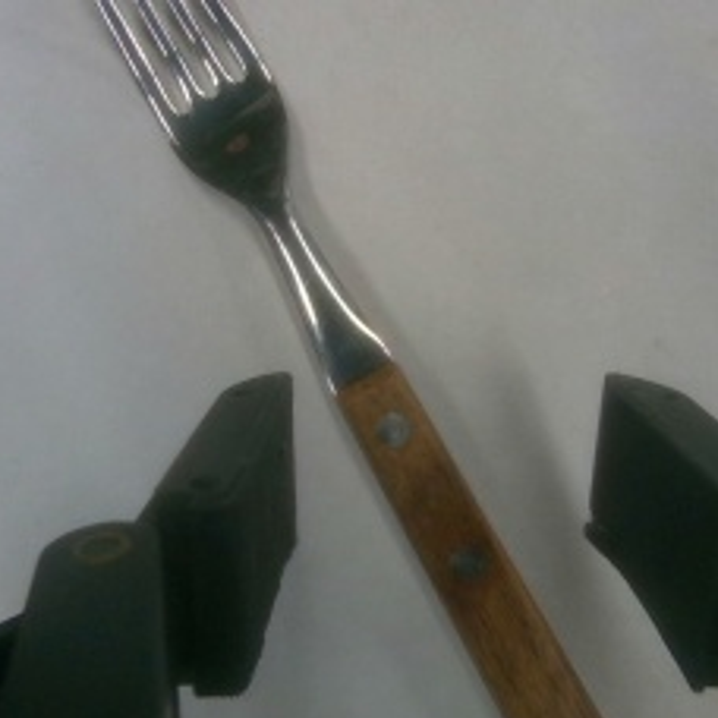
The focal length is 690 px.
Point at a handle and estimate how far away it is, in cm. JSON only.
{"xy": [543, 700], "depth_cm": 12.1}
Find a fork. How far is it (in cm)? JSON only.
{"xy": [209, 89], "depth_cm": 13.6}
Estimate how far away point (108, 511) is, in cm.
13.7
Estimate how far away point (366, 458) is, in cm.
12.2
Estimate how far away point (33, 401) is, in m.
0.139
